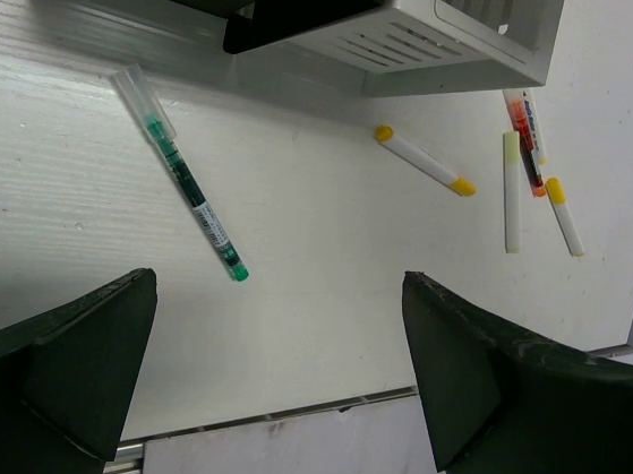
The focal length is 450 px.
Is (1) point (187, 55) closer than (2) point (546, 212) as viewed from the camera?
Yes

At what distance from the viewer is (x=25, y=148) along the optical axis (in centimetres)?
20.8

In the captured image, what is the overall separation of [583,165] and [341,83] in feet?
1.173

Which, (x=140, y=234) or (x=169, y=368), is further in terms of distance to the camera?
(x=169, y=368)

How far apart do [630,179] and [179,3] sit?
1.979 feet

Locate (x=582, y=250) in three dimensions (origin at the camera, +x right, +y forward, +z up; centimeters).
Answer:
(31.7, 54.4, -1.6)

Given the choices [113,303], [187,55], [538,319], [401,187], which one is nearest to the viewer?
[113,303]

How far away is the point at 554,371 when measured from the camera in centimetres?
6.8

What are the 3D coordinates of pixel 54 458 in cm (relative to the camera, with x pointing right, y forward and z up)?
(-5.3, 8.6, -4.5)

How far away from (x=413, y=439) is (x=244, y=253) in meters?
0.271

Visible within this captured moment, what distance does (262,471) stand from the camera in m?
0.331

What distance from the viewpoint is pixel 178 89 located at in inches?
9.60

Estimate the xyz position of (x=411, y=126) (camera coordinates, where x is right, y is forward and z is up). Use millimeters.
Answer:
(74, 352, 87)

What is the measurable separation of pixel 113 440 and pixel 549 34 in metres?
0.243

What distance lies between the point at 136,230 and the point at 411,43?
17.5cm

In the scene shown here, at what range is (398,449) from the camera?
42.1 cm

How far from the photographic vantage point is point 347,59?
27.1 cm

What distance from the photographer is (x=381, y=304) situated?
0.373 meters

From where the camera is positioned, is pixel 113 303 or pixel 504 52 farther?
pixel 504 52

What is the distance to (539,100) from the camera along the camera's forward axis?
17.46 inches

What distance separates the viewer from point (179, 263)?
0.265m

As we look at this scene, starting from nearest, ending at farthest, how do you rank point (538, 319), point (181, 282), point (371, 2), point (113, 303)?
point (113, 303)
point (371, 2)
point (181, 282)
point (538, 319)

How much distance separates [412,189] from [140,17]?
234mm
